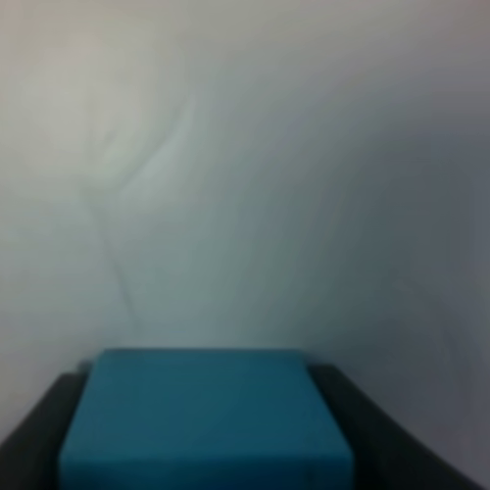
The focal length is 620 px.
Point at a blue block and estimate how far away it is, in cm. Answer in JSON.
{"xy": [167, 419], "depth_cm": 10.4}
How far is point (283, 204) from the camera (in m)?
0.116
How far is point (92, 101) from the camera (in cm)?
11.5
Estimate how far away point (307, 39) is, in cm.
11.0
